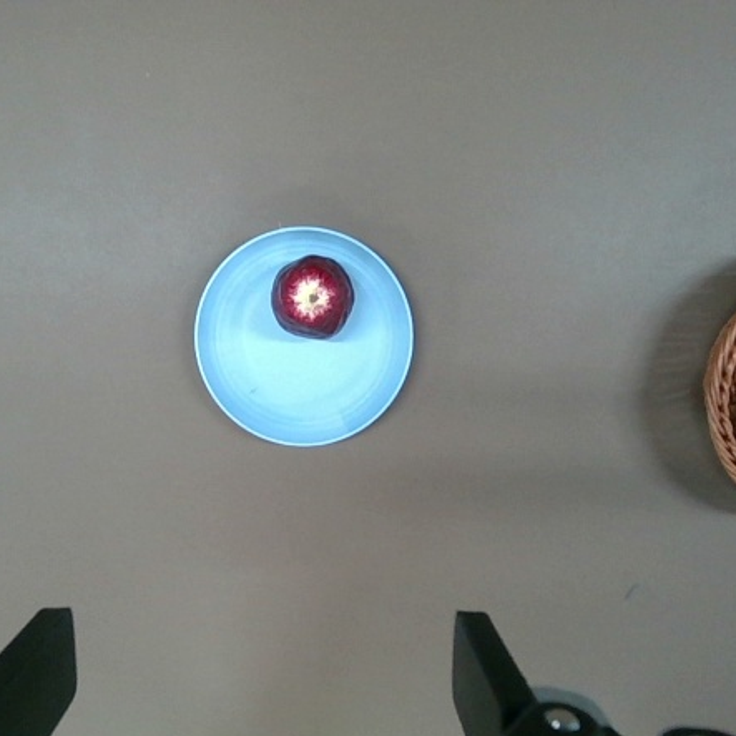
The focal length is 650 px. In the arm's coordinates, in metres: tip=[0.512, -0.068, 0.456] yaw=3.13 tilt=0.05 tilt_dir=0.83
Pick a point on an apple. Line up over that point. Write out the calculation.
Apple: at (314, 298)
Where the gripper would land: (308, 413)
Offset right in the picture ≈ 0.009 m
Offset up in the picture ≈ 0.104 m
Picture right, in the arm's axes = (cos(yaw), sin(yaw)) = (cos(3.13), sin(3.13)) = (-1.000, 0.012)
Picture up, in the arm's axes = (-sin(yaw), cos(yaw)) = (-0.012, -1.000)
Move = offset right * picture right + offset up * picture up = 0.009 * (-1.000, 0.012) + 0.104 * (-0.012, -1.000) = (-0.010, -0.104) m
Target = tip + move = (0.512, -0.068) + (-0.010, -0.104) = (0.502, -0.172) m
Length of the move = sqrt((-0.010)^2 + (-0.104)^2) = 0.104 m
Lined up to begin with (within 0.02 m)? 0.104 >= 0.02, so no
